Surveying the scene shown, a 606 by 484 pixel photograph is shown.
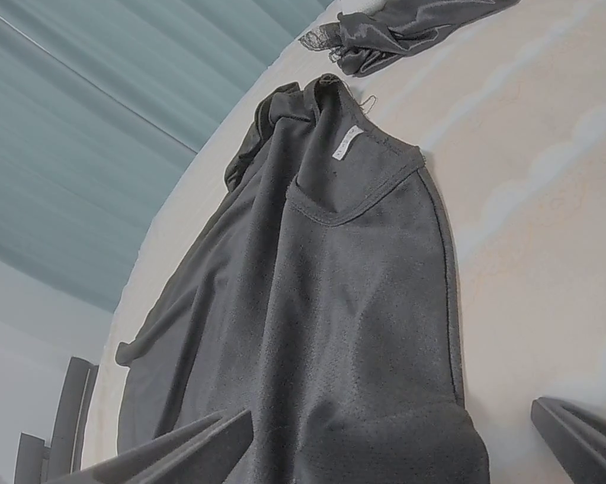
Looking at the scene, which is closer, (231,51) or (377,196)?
(377,196)

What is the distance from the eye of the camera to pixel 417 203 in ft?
0.480

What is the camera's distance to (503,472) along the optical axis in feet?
0.212

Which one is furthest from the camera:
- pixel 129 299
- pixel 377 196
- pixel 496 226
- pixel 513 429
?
pixel 129 299

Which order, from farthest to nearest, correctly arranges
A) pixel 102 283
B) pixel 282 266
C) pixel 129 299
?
pixel 102 283
pixel 129 299
pixel 282 266

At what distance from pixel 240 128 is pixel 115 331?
2.370 ft

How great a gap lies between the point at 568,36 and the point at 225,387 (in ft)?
1.029

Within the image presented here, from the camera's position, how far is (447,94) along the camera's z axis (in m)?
0.176

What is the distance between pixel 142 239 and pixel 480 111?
7.351ft

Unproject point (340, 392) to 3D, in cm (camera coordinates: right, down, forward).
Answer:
(1.3, 6.1, 11.6)

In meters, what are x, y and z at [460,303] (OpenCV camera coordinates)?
(0.060, 0.024, 0.106)

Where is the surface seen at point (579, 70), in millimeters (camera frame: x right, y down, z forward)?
(132, -92, 102)

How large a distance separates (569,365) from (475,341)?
3.4 centimetres

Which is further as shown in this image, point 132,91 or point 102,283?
point 102,283

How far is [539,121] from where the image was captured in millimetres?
111

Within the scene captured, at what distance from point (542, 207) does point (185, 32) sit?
169.4 cm

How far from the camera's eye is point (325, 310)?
0.533 feet

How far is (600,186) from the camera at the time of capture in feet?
0.253

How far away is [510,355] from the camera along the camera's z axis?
81 mm

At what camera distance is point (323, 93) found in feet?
0.906

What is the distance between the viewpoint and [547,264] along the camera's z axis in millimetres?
84

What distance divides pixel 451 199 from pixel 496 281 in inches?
1.99

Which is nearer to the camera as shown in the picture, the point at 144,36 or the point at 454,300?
the point at 454,300
